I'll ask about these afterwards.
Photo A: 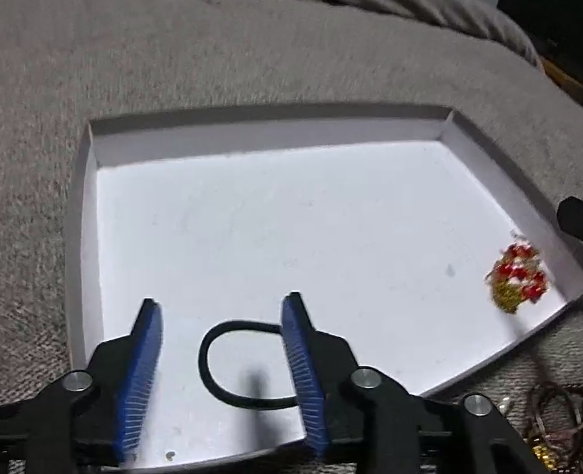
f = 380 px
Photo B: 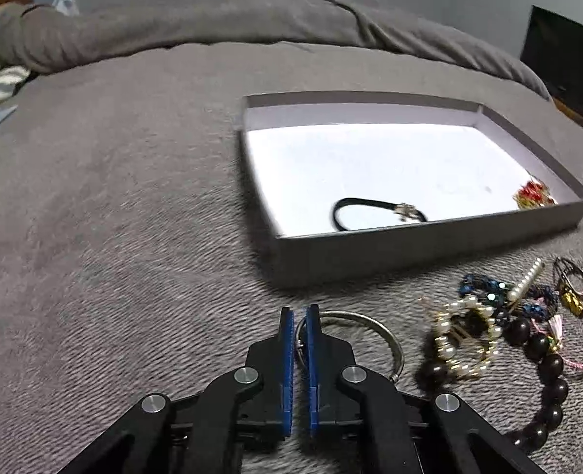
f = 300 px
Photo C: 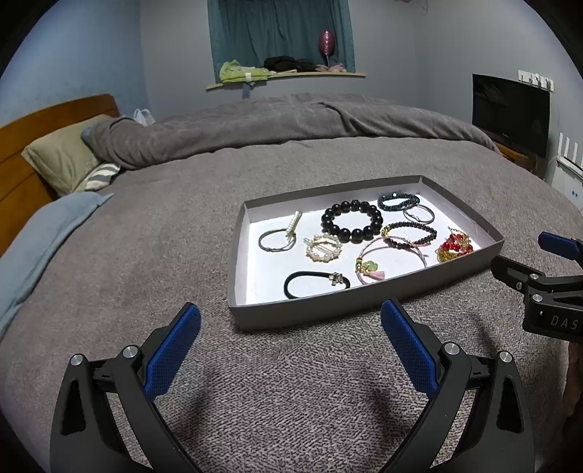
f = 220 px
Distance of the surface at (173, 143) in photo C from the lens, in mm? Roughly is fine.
713 mm

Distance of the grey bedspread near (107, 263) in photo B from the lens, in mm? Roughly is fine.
152 mm

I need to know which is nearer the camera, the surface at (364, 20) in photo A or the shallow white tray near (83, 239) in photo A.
the shallow white tray near (83, 239) in photo A

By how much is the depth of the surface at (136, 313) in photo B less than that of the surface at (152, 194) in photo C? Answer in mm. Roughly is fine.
355 mm

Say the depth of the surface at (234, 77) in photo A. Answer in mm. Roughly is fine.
332 mm

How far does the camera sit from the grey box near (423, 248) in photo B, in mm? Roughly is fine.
142 mm

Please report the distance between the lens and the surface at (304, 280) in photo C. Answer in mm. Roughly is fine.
219 mm

